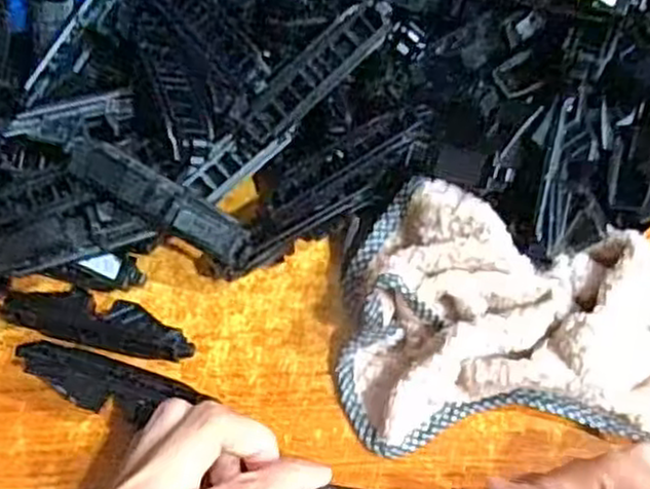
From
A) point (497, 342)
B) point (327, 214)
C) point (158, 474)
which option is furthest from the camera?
point (327, 214)

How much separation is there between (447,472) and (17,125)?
0.743 ft

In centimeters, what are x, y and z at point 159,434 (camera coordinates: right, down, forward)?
(-6.0, 6.9, 27.3)

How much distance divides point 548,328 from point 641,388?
0.165ft

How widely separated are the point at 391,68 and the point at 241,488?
19.2 cm

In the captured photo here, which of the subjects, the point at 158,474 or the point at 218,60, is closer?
the point at 158,474

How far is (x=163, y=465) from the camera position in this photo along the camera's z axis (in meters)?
0.26

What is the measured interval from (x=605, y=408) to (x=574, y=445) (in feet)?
0.07

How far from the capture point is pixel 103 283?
0.34m

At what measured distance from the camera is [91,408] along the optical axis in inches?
11.97

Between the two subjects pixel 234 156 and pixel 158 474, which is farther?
pixel 234 156

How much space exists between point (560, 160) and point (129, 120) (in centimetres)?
18.5

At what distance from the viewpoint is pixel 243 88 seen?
12.85 inches

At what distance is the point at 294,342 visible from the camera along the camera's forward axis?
0.33 m

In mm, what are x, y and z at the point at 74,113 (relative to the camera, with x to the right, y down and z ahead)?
(-107, -55, 335)

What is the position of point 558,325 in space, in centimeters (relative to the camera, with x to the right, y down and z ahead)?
(9.2, 3.2, 29.5)

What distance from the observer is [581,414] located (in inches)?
12.05

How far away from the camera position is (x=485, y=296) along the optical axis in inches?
11.92

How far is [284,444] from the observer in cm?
30.9

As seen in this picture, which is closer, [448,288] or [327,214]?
[448,288]

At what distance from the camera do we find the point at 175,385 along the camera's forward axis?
0.32 meters

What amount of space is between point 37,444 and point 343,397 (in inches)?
5.00

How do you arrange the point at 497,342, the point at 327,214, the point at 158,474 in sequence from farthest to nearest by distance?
the point at 327,214
the point at 497,342
the point at 158,474
